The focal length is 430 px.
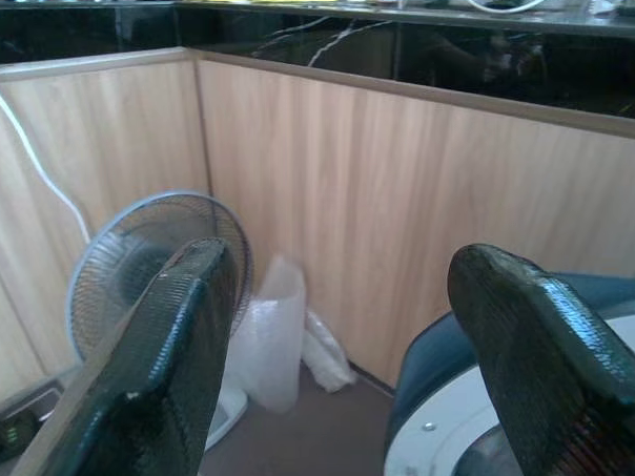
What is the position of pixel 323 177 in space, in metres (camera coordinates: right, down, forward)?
(0.012, -0.123, 0.875)

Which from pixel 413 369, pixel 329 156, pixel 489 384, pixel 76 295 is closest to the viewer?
pixel 489 384

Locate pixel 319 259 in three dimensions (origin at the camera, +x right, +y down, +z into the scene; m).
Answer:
(0.004, 0.048, 0.977)

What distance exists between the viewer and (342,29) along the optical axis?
2.301 ft

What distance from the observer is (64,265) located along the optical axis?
92.5 centimetres

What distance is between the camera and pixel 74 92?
0.82 metres

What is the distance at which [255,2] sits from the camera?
2.810ft

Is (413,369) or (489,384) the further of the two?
(413,369)

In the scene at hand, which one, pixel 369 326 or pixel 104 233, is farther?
pixel 369 326

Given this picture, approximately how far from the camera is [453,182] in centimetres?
69.2

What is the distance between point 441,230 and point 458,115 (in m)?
0.20

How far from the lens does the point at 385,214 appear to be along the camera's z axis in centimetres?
81.1

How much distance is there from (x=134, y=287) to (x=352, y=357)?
54.8cm

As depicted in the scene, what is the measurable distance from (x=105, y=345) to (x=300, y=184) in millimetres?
871

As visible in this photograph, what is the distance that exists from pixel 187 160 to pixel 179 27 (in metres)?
0.29

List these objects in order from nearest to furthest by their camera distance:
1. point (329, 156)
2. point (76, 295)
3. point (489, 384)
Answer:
point (489, 384) < point (76, 295) < point (329, 156)

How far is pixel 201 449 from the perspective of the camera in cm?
7.5

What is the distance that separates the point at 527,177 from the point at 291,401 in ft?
2.26

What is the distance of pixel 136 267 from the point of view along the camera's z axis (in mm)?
705

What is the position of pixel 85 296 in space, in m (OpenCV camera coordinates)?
(-0.349, 0.089, 0.650)

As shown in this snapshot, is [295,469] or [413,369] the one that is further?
[295,469]

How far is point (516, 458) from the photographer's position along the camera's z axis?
77 mm

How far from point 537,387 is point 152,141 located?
1.02 metres
